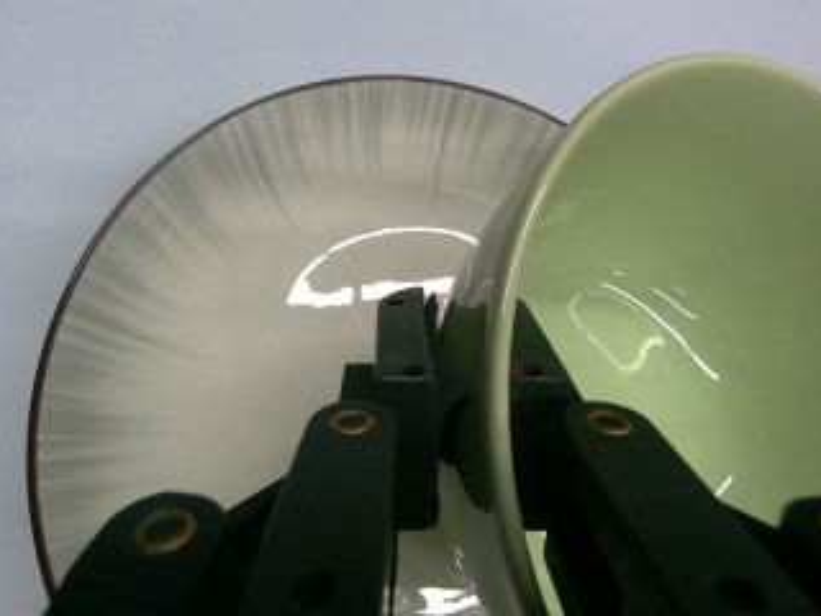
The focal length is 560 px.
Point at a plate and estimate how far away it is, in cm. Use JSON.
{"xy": [319, 206], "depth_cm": 16.3}
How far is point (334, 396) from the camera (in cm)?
15.5
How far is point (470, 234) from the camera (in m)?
0.175
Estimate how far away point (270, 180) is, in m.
0.154
